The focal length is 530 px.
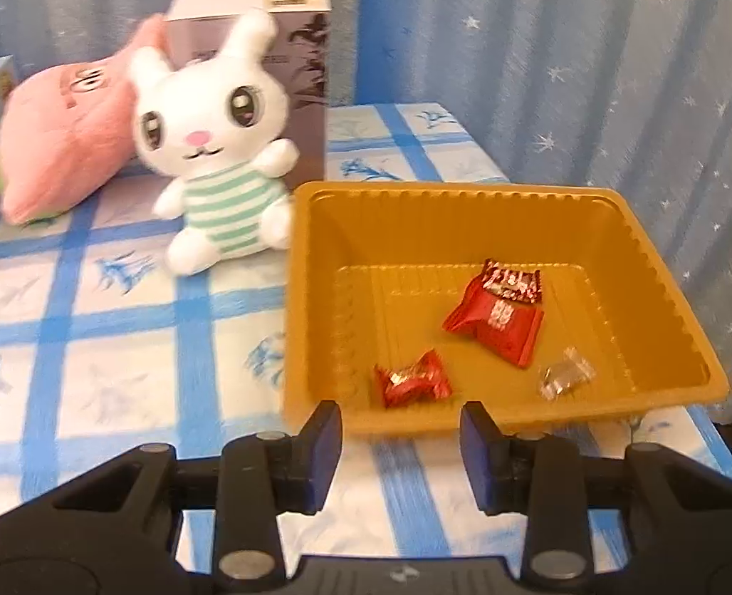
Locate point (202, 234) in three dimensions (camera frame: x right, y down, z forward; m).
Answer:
(-0.128, -0.049, 0.400)

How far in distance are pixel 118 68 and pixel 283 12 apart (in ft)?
0.52

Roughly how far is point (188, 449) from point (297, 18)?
329mm

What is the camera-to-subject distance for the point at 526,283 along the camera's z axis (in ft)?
1.34

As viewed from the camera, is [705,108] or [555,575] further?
[705,108]

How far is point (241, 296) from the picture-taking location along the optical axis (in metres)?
0.41

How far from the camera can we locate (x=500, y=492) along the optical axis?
96 mm

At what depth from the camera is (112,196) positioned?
49.5cm

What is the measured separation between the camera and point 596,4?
0.56m

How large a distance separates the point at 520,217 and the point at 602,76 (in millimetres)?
357

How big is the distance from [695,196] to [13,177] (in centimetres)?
96.8

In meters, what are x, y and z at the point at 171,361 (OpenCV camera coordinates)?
(-0.139, 0.046, 0.360)

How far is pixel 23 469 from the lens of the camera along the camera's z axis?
0.945ft

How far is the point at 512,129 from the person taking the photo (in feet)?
2.25

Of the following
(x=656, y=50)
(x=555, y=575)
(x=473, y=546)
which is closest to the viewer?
(x=555, y=575)

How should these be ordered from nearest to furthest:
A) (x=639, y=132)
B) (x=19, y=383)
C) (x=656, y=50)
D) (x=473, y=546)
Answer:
(x=473, y=546), (x=19, y=383), (x=656, y=50), (x=639, y=132)

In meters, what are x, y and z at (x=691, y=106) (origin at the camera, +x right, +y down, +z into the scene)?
(0.497, -0.294, 0.670)

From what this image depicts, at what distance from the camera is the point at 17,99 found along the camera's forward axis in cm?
40.6

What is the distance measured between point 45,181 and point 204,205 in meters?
0.15

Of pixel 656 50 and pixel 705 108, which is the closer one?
pixel 656 50

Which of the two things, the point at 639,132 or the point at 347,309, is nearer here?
the point at 347,309

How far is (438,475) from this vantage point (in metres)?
0.31

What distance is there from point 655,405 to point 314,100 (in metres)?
0.36
